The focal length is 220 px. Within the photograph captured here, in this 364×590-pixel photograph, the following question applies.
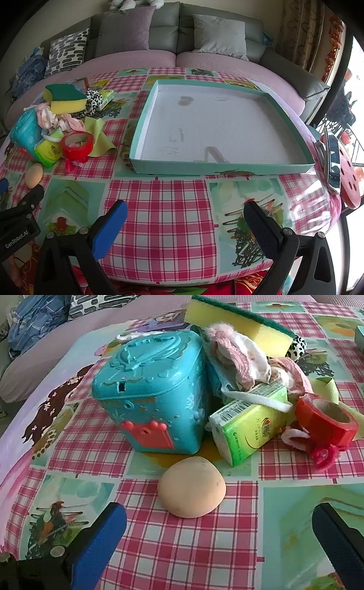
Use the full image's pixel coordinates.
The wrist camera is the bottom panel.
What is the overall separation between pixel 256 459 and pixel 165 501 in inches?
3.13

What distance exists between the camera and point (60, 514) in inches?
7.50

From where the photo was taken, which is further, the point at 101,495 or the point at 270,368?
the point at 101,495

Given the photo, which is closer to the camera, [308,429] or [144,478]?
[308,429]

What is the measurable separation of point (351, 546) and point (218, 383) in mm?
151

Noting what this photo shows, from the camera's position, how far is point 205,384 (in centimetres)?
17.6

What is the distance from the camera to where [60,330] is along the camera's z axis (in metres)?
0.871

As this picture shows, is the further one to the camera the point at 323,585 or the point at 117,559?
the point at 117,559

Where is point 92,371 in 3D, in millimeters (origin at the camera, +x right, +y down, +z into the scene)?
(-171, -130, 372)

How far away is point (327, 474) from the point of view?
0.467 feet

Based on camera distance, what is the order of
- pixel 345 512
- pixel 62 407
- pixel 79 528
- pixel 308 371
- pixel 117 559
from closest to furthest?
pixel 345 512
pixel 117 559
pixel 79 528
pixel 308 371
pixel 62 407

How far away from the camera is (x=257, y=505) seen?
146mm

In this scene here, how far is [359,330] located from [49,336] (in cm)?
120.4

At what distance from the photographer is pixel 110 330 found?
0.510 m

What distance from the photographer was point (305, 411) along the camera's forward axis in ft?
0.463

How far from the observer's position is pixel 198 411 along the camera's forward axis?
0.172 metres

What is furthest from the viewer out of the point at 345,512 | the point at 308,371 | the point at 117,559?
the point at 308,371

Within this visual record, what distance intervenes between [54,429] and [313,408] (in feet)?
1.058

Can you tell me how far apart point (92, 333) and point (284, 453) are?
0.612 meters

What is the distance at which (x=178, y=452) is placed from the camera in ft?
0.632

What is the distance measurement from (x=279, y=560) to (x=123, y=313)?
2.597ft

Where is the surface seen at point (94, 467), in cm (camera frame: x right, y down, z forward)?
(-9.3, 2.6, 21.8)

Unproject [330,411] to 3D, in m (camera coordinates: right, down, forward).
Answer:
(0.123, -0.027, 0.151)
